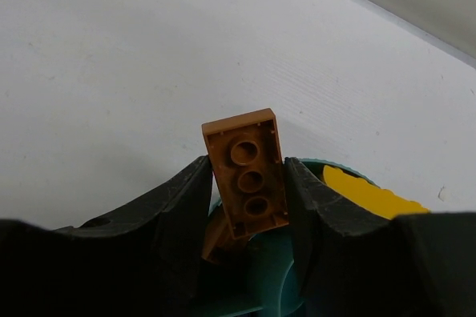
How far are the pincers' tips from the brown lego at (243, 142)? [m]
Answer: The straight-line distance between the gripper tips and the brown lego at (243, 142) is 0.014m.
